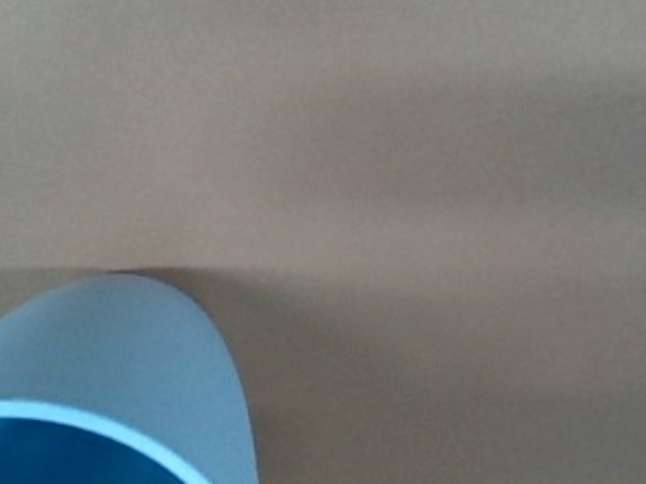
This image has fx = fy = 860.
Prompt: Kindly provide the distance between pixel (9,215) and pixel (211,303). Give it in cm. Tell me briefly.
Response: Just about 5.6 cm.

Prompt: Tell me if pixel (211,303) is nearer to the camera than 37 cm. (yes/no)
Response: Yes

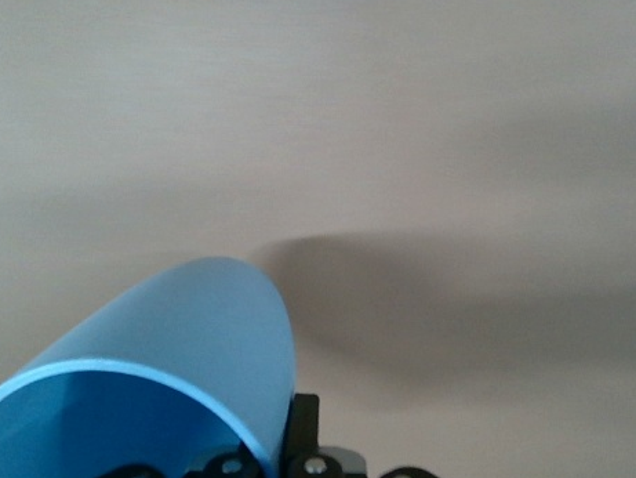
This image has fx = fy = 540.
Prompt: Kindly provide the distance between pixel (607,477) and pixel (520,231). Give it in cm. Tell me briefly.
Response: Just about 12.6 cm.

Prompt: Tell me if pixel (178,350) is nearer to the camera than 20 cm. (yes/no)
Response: Yes

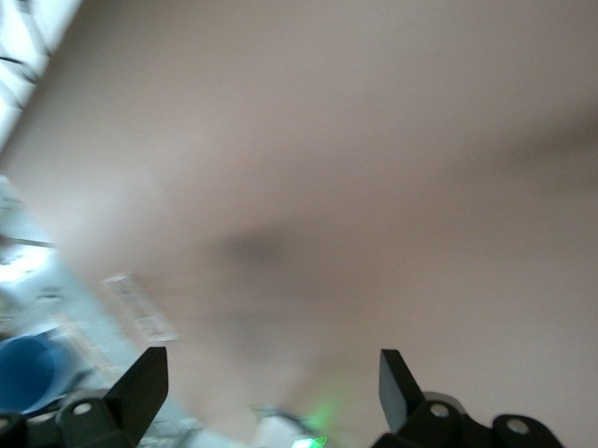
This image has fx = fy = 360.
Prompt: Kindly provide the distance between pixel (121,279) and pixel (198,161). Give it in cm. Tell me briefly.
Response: Just about 59.1 cm.

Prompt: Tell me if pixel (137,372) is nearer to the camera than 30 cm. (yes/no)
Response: Yes

